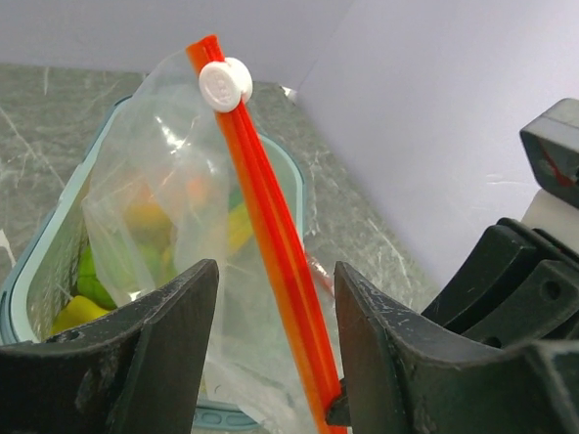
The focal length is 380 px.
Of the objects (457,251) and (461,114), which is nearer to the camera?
(461,114)

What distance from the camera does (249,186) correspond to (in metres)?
0.15

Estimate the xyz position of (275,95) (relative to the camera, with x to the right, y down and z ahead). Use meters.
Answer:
(-0.032, -0.271, 0.859)

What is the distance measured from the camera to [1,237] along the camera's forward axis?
0.39m

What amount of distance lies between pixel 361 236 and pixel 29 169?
1.675 ft

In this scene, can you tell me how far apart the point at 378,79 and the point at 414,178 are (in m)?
0.21

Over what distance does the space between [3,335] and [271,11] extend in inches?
26.98

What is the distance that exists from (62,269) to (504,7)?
2.309ft

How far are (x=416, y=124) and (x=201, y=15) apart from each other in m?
0.43

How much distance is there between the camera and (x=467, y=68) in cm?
65.3

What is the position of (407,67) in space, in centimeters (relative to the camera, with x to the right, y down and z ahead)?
(22.3, -28.2, 72.6)

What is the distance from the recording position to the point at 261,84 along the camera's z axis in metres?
0.86

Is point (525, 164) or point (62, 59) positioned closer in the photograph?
point (62, 59)

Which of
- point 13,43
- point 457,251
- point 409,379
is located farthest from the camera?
point 457,251

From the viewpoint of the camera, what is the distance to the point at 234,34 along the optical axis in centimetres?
71.0

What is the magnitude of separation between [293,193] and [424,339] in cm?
32.5

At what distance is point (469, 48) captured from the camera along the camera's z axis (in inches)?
25.40

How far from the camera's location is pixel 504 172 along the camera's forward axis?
2.104 ft

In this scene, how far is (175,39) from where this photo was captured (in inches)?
25.72

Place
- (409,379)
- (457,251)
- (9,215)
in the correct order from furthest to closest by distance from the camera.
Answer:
(457,251)
(9,215)
(409,379)

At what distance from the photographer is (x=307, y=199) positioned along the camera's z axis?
683mm

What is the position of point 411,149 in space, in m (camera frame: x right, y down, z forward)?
(0.238, -0.133, 0.750)
